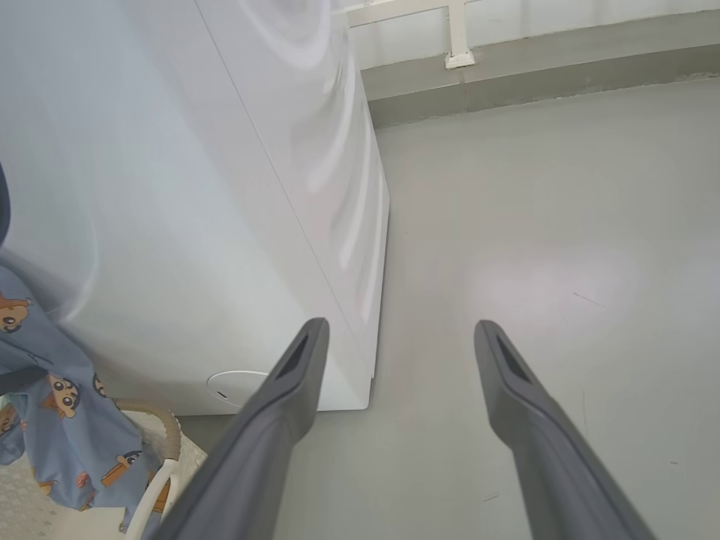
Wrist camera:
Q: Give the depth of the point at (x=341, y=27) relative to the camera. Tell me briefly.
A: Its depth is about 45.8 centimetres.
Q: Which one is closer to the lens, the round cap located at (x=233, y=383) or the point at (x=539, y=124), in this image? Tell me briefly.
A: Looks like the round cap located at (x=233, y=383).
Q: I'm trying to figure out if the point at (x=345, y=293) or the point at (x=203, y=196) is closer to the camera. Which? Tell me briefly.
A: The point at (x=203, y=196) is the nearer one.
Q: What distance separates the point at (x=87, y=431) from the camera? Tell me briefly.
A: Depth: 35.9 centimetres.
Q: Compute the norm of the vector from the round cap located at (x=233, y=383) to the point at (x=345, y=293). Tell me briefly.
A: Roughly 14.4 centimetres in a straight line.
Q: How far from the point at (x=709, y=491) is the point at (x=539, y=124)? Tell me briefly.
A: About 71.8 centimetres.
